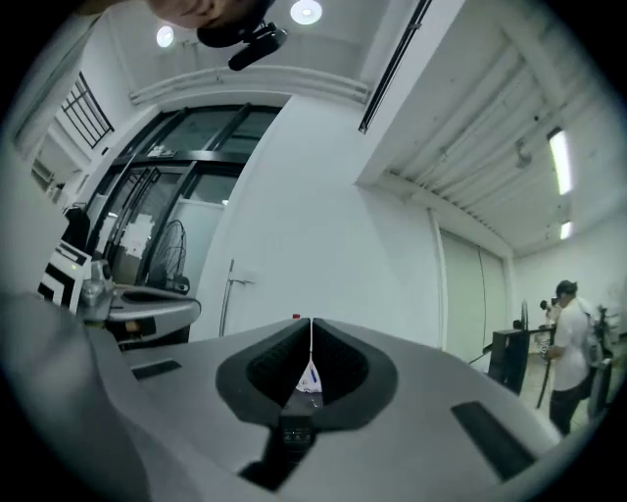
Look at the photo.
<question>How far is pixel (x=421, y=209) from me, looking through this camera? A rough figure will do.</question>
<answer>That's 171 centimetres.</answer>
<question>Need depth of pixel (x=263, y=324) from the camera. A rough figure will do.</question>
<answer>Roughly 93 centimetres.</answer>
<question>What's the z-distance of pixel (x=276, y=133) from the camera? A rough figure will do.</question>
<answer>It's 158 centimetres away.</answer>
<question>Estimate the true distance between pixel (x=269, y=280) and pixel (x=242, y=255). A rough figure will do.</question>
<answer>~29 centimetres</answer>
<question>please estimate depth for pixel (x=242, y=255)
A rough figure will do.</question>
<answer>Estimated at 105 centimetres.</answer>
